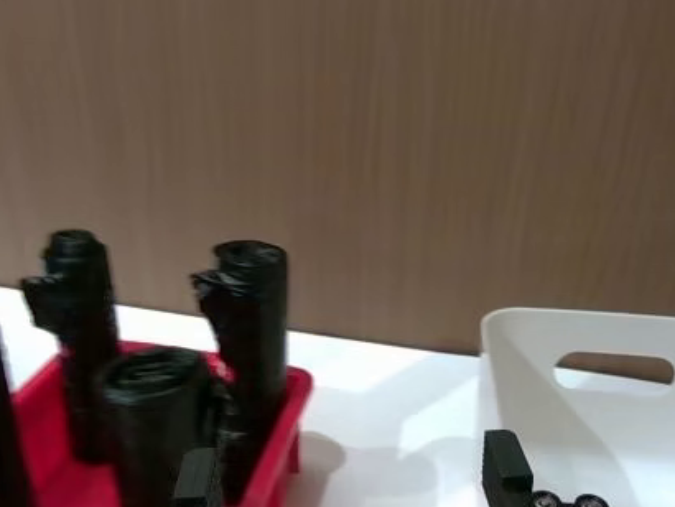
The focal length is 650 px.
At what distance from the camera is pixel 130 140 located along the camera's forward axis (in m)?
0.57

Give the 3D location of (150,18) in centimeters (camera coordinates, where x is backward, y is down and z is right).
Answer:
(-52.8, -19.2, -15.2)

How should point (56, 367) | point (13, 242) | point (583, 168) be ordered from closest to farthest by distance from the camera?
point (56, 367)
point (583, 168)
point (13, 242)

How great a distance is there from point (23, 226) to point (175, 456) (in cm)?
46.5

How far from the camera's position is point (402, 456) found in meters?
0.46

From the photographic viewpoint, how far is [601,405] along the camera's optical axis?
0.44 meters

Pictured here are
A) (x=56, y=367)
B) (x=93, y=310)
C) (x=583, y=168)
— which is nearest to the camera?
(x=93, y=310)

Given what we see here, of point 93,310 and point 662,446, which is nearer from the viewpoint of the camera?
point 93,310

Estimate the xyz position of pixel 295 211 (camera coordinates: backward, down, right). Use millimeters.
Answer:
(-564, -36, -36)

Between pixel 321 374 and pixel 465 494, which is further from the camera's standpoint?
pixel 321 374

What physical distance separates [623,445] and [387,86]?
0.31 m

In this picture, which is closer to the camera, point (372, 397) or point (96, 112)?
point (372, 397)

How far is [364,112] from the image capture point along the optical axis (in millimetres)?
515

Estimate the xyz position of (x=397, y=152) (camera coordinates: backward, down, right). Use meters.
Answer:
(-0.521, -0.081, 0.048)

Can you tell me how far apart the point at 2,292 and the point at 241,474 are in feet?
1.34

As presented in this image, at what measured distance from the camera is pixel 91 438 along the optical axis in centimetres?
42.7

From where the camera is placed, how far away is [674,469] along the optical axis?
433 millimetres

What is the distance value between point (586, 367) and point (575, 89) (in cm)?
23.7

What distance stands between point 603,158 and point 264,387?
0.30 m

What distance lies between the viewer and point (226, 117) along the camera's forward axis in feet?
1.79

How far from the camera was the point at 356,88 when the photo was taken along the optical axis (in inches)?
20.03

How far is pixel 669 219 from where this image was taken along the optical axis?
1.599ft

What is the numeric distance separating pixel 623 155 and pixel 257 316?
0.983ft
